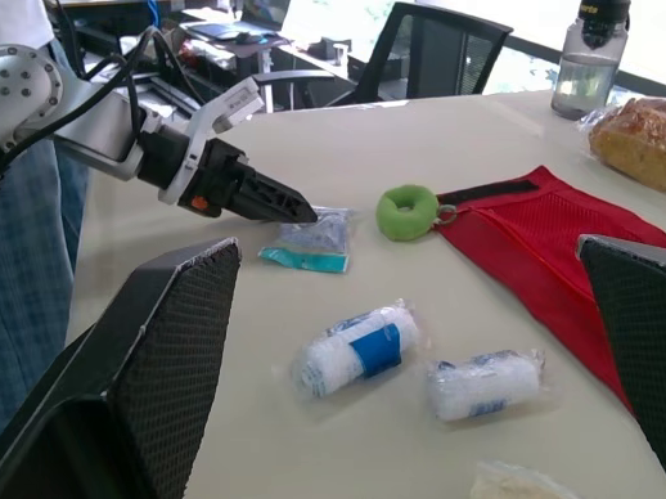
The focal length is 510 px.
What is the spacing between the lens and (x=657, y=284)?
74 mm

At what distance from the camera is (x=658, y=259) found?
7.7 centimetres

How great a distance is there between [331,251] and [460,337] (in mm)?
140

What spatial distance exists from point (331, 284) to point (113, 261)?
0.604 feet

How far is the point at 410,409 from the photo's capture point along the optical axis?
1.015ft

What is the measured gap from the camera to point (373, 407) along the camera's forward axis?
1.022 feet

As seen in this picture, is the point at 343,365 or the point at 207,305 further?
the point at 343,365

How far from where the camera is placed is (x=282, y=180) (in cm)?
54.1

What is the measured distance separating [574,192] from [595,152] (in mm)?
120

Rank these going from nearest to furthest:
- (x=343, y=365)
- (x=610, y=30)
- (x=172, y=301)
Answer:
1. (x=172, y=301)
2. (x=343, y=365)
3. (x=610, y=30)

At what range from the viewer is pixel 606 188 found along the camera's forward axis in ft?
1.812

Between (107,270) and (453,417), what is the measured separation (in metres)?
0.294

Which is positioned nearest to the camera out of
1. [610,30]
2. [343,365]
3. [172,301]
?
[172,301]

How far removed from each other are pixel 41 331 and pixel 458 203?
2.277 feet

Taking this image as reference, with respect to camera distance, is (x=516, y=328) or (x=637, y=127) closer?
(x=516, y=328)

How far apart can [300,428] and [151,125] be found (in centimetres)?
26.0

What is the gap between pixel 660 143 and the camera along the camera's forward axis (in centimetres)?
52.8

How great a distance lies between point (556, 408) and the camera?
0.307 metres

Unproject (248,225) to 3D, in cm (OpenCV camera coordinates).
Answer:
(-7.9, -2.3, 47.8)

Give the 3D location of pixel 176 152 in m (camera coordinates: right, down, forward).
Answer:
(-0.127, -0.080, 0.409)

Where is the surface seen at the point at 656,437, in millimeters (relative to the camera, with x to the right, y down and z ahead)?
(50, 29, 76)

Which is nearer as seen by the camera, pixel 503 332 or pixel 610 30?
pixel 503 332

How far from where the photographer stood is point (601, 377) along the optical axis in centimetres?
32.1
